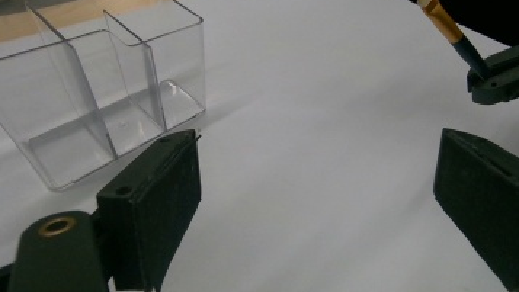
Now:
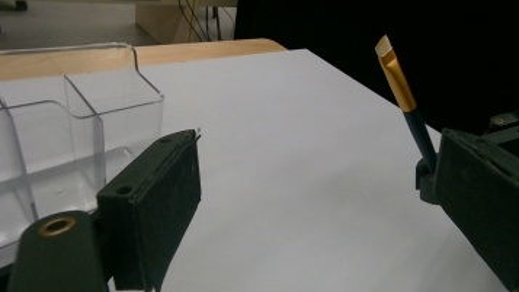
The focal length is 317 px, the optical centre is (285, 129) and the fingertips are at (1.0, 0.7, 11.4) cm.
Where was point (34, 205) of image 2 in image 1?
[108, 135]
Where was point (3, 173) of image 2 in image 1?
[71, 113]
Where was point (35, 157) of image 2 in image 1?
[99, 93]
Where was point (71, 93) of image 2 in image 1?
[114, 26]
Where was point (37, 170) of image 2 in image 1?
[105, 105]
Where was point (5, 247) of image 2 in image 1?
[92, 173]
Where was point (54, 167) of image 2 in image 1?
[118, 102]
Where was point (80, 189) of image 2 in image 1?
[139, 122]
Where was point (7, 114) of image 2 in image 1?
[68, 45]
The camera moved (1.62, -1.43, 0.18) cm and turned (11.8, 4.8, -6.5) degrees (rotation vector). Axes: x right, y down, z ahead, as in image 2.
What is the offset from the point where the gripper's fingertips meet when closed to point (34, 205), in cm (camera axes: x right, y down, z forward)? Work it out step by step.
Same point in image 1: (108, 135)
Lens distortion: small, but the shift is too small to rely on once the turn is undone
Estimated depth ≈ 19.0 cm
Right of the camera ≈ -15.3 cm
Down from the camera ≈ 4.6 cm
Offset = (right, down, depth) - fingertips = (-15.3, 4.6, 19.0) - (1.0, 0.7, 11.4) = (-16.3, 3.9, 7.6) cm
Would the fingertips close on that exact spot? no
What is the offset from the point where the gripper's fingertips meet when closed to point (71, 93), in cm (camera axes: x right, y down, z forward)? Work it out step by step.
Same point in image 1: (114, 26)
Lens distortion: small
Without the rotation = (114, 26) rotated by (-11.8, -4.8, 6.5) degrees = (97, 72)
Disparity in x = 97 - 71 = 26 px
Pixels from centre = 97 - 285 = -188 px
Depth = (focal length × move right - pixels from centre × move ahead) / disparity = (317 × 1.62 - (-188) × 0.18) / 26 = (513.54 - (-33.84)) / 26 = 547.38 / 26 = 21.1 cm
Right of the camera ≈ -14.4 cm
Down from the camera ≈ -2.4 cm
Offset = (right, down, depth) - fingertips = (-14.4, -2.4, 21.1) - (1.0, 0.7, 11.4) = (-15.4, -3.1, 9.7) cm
Would the fingertips close on that exact spot? no
